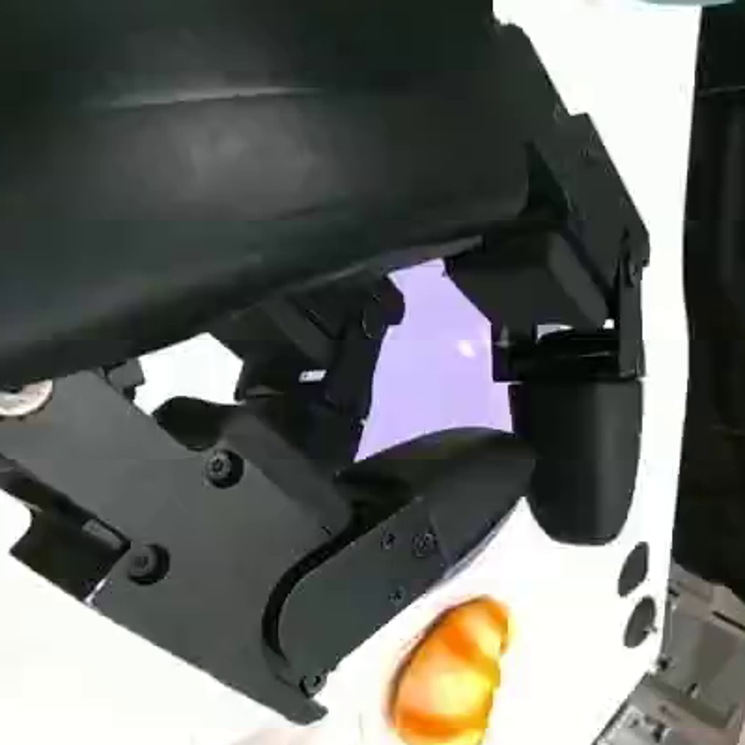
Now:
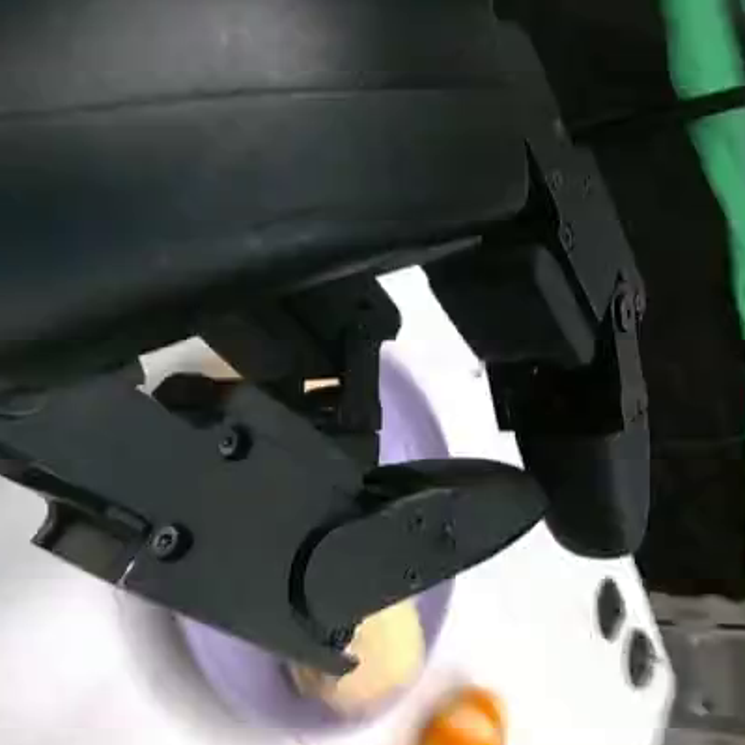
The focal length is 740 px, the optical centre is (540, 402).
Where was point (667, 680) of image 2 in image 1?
[654, 649]
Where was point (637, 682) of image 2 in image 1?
[629, 642]
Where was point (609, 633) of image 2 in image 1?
[623, 592]
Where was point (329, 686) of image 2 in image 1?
hidden
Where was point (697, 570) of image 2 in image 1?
[719, 557]
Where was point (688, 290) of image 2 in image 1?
out of view
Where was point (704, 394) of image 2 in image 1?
out of view
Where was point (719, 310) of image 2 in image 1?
out of view
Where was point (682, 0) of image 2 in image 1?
out of view
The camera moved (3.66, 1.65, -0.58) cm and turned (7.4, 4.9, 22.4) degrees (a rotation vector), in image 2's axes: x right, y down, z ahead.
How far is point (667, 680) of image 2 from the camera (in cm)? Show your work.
Match in image 1: (654, 649)
Lens distortion: small
Corrected for the turn = (654, 649) rotated by (-7.4, -4.9, -22.4) degrees = (702, 700)
Disparity in x = 702 − 667 = 35 px
Pixels from centre = 702 − 540 = 162 px
Depth = (focal length × move right − pixels from centre × move ahead) / disparity = (740 × 3.66 − 162 × (-0.58)) / 35 = (2708.4 − (-93.96)) / 35 = 2802.36 / 35 = 80.1 cm
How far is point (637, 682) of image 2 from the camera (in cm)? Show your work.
Match in image 1: (629, 642)
Lens distortion: small
Corrected for the turn = (629, 642) rotated by (-7.4, -4.9, -22.4) degrees = (676, 704)
Disparity in x = 676 − 637 = 39 px
Pixels from centre = 676 − 540 = 136 px
Depth = (focal length × move right − pixels from centre × move ahead) / disparity = (740 × 3.66 − 136 × (-0.58)) / 39 = (2708.4 − (-78.88)) / 39 = 2787.28 / 39 = 71.5 cm
